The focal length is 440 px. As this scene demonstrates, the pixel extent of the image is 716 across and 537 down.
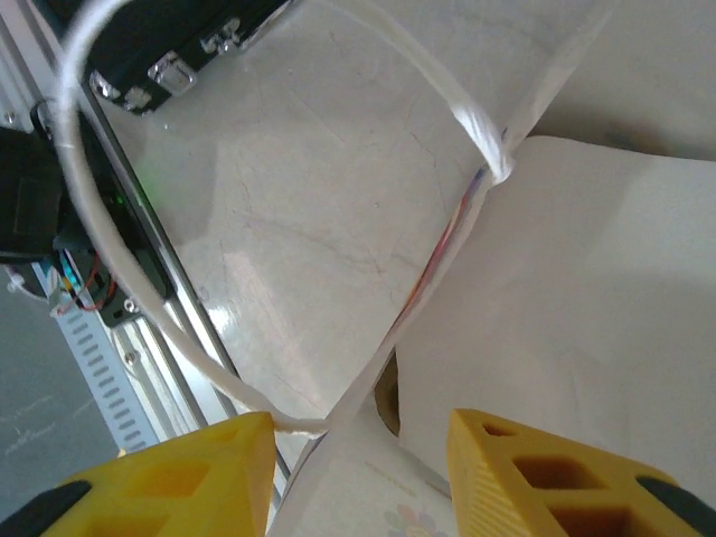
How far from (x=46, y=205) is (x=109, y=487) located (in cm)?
29.3

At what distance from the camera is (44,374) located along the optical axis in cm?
41.1

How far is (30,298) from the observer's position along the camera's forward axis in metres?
0.412

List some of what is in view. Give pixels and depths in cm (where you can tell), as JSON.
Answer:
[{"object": "metal rail", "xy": [148, 364], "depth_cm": 39.2}, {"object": "white paper bag", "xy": [604, 291]}, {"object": "pale counter", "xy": [323, 190], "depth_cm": 36.8}]

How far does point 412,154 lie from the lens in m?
0.356

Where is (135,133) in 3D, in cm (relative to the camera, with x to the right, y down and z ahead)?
(-19.5, -12.3, 39.2)

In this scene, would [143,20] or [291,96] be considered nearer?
[143,20]

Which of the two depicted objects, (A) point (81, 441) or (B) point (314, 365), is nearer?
(B) point (314, 365)

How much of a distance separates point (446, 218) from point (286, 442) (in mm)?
229

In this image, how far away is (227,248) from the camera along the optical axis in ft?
1.248

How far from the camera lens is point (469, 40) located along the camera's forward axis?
0.348 meters

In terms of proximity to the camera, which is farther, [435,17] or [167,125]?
[167,125]

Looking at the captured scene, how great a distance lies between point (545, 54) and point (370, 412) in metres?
0.316

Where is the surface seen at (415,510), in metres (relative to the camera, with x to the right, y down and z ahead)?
(0.051, 0.195, 0.353)

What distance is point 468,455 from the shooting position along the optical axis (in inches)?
2.99

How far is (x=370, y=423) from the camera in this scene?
0.360 metres

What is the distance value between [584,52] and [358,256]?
23.6 centimetres

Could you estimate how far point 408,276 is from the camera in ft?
1.173
